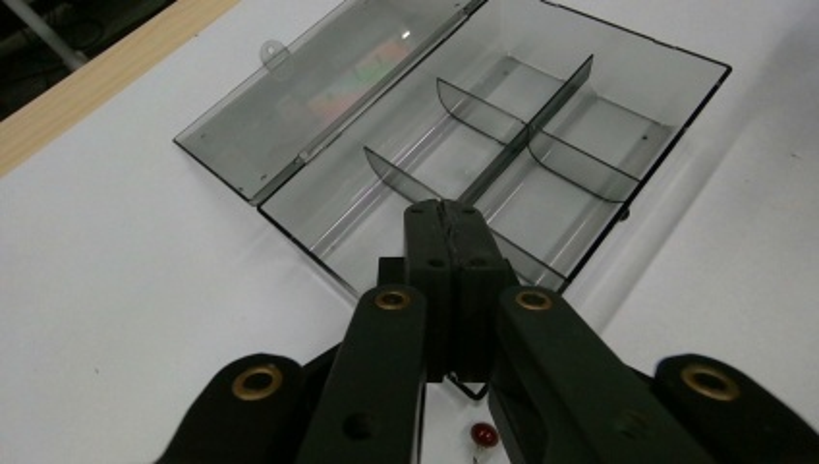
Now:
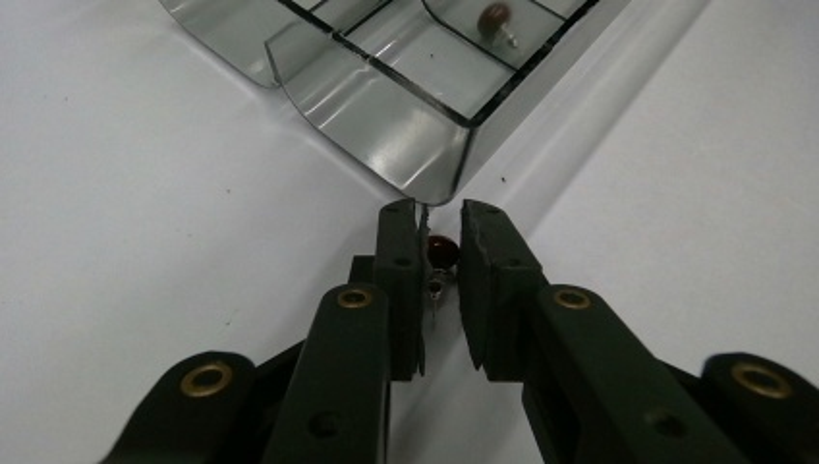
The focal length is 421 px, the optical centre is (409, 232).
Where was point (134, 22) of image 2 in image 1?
[277, 256]
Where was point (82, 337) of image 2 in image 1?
out of view
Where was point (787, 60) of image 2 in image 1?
[759, 254]
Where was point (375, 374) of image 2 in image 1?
on the gripper
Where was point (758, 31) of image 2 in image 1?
[734, 227]
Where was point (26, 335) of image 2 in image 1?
out of view
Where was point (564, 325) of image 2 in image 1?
on the gripper
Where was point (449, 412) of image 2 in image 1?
out of view
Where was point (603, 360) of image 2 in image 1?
on the gripper
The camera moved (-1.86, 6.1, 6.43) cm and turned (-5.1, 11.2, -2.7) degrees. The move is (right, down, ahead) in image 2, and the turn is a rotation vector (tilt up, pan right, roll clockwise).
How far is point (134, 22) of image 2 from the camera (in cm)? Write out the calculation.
In image 1: (277, 256)
Lens distortion: small
Without the rotation = (277, 256) rotated by (5.1, -11.2, 2.7) degrees = (179, 210)
Disparity in y = 210 - 22 = 188 px
Pixels from centre = 210 - 232 = -22 px
Depth = (focal length · move down - pixels from centre · move ahead) / disparity = (421 · 6.1 - (-22) · 6.43) / 188 = (2568.1 - (-141.46)) / 188 = 2709.56 / 188 = 14.4 cm
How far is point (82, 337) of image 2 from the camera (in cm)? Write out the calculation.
In image 1: out of view, so can't triangulate
Depth by eye ≈ 10.2 cm
